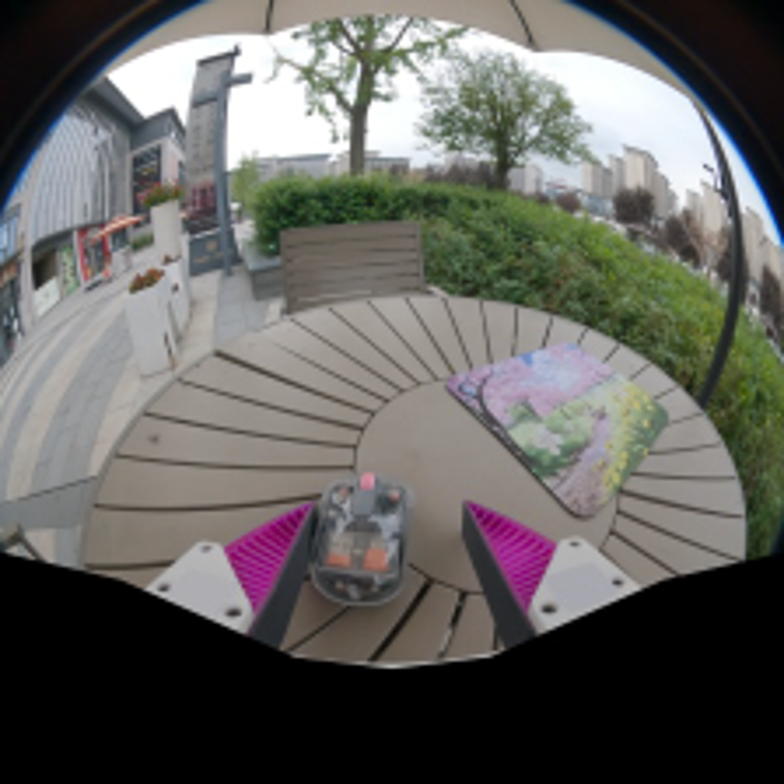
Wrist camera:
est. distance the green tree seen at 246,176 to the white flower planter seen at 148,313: 368.7cm
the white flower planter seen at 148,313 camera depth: 159.1cm
